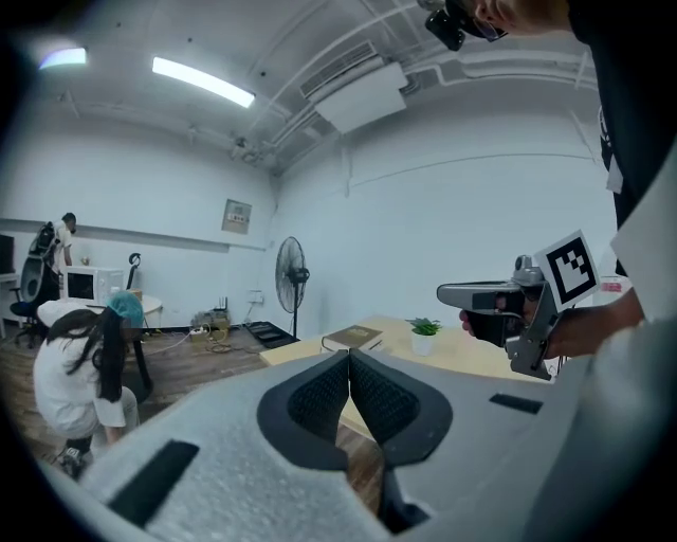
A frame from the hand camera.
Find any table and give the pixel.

(465, 354)

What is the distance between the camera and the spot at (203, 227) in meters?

1.90 m.

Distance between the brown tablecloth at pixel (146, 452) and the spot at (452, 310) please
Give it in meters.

I can't find the brown tablecloth in this picture.

